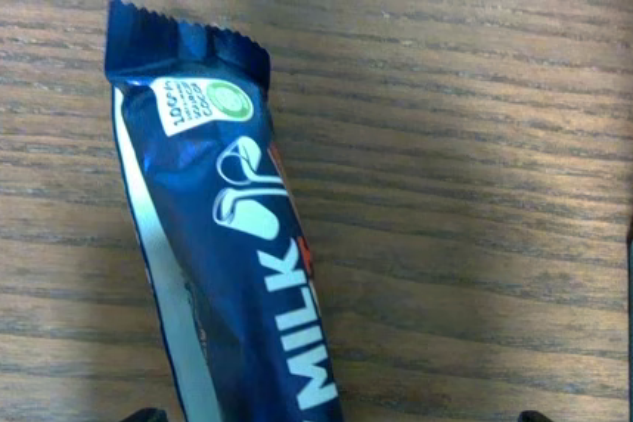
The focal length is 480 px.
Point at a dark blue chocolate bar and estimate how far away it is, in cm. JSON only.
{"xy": [223, 244], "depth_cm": 8.8}
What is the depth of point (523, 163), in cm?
12.5
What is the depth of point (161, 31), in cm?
9.3
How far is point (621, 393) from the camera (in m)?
0.12
